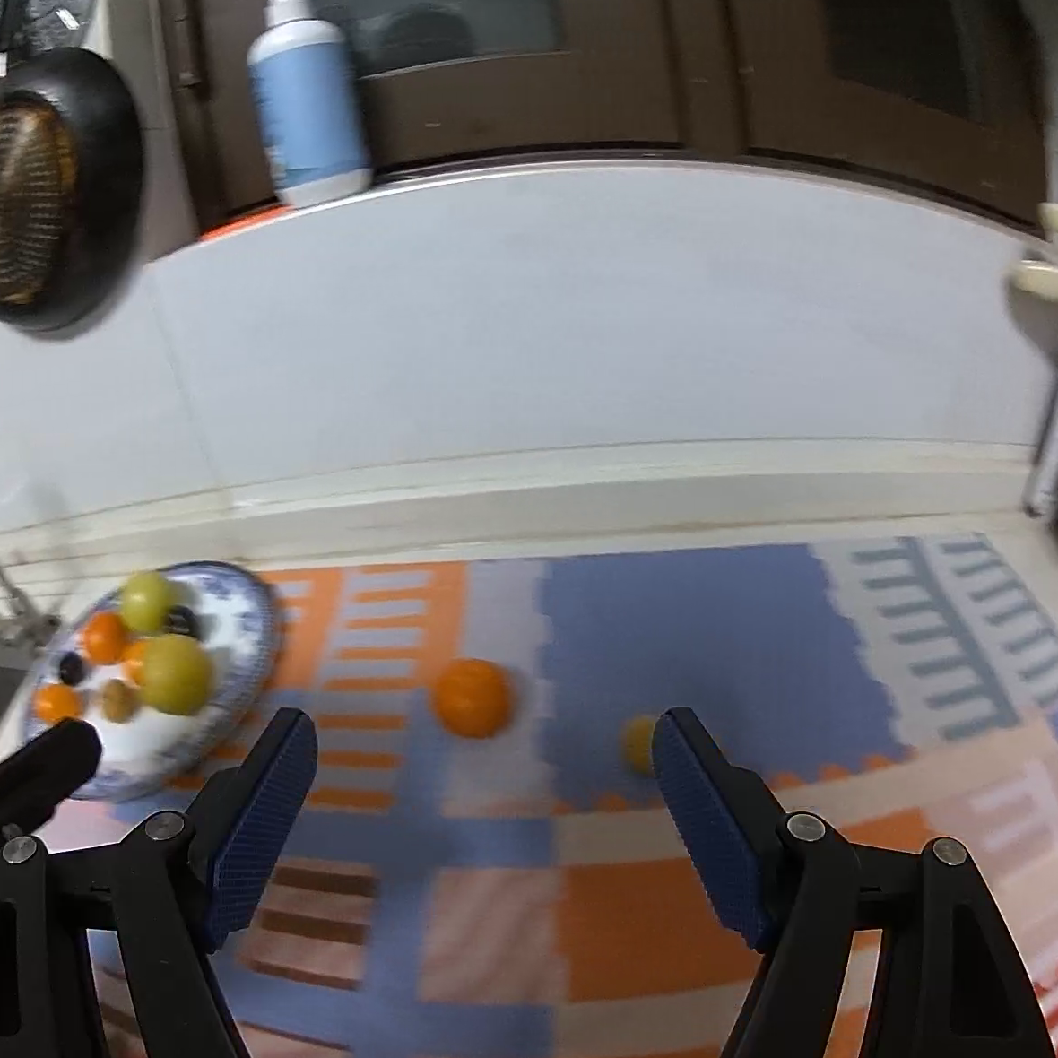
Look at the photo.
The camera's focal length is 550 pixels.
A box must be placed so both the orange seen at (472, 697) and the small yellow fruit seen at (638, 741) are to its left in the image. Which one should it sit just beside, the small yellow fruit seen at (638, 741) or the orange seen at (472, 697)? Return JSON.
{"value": "the small yellow fruit"}
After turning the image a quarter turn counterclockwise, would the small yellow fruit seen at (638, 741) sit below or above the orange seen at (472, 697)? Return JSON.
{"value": "above"}
